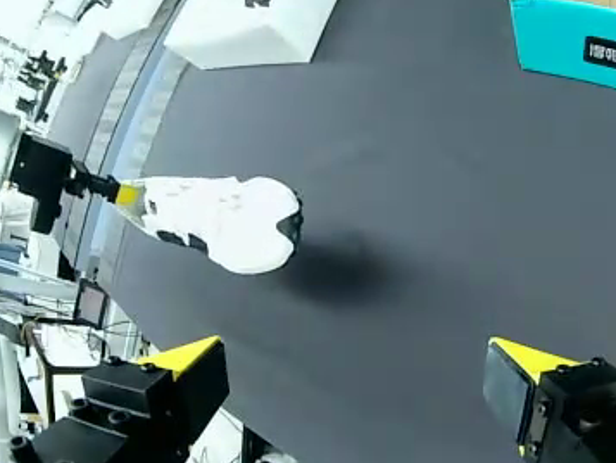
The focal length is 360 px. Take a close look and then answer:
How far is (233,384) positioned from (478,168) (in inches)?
21.34

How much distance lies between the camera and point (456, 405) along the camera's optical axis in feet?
1.31

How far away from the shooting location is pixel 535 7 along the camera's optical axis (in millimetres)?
292

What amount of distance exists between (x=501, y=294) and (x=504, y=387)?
1.146 feet

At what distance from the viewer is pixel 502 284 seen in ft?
1.31

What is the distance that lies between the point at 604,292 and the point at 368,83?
1.575ft

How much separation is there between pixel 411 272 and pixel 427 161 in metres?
0.16

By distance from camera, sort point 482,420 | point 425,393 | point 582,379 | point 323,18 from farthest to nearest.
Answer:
point 323,18 > point 425,393 > point 482,420 > point 582,379

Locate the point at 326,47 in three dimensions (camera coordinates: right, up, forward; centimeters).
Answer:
(2.9, 35.4, 63.7)

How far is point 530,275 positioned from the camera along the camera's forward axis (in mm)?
380

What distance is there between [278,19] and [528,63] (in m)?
0.42

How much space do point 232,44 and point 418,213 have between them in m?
0.51

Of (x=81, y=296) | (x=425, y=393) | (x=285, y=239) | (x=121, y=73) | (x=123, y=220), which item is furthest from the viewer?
(x=81, y=296)

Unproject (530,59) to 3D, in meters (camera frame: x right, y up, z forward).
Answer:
(0.302, 0.238, 0.390)

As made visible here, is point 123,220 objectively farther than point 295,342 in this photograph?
Yes

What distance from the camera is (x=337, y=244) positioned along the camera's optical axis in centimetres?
54.2

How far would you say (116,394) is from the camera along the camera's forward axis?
0.251 feet

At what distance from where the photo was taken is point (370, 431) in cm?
45.8

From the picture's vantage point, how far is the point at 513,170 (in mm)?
412

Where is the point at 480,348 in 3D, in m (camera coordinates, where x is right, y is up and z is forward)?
(0.210, -0.149, 0.399)

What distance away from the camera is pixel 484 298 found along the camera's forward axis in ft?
1.34

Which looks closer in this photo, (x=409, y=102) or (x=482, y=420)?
(x=482, y=420)

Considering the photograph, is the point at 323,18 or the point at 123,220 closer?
the point at 323,18
